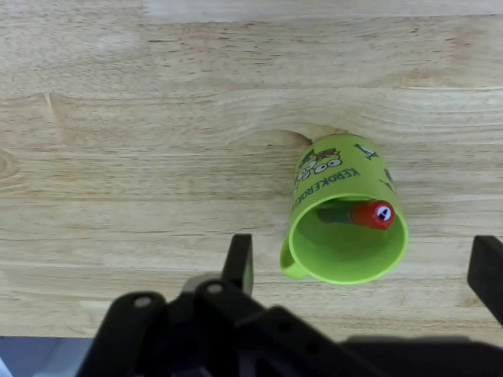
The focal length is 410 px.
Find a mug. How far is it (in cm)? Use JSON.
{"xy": [345, 253], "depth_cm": 33.1}
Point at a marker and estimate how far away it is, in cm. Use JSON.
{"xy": [370, 213], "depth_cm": 25.8}
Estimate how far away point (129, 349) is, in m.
0.090
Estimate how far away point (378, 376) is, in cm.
7.4
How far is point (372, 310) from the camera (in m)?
0.473
